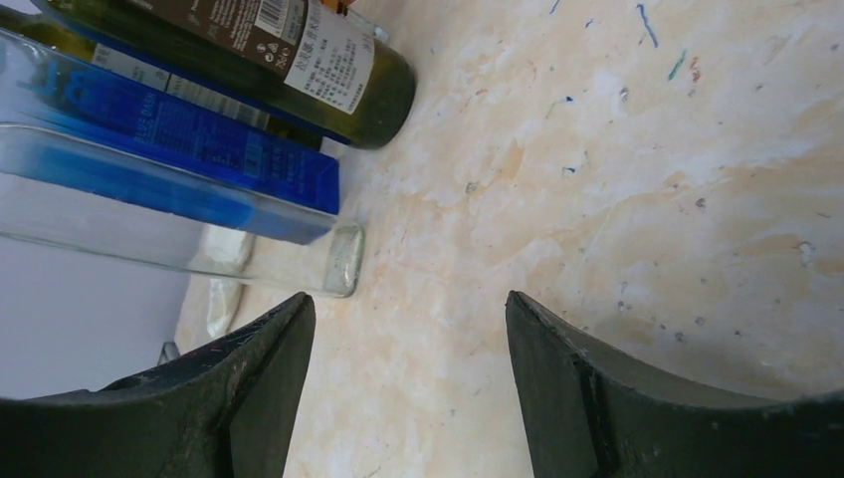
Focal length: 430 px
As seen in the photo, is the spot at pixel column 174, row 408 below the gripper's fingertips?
Yes
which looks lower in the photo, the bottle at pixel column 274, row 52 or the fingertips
The fingertips
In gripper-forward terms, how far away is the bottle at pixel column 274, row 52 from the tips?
5.9in
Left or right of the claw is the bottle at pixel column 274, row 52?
Left
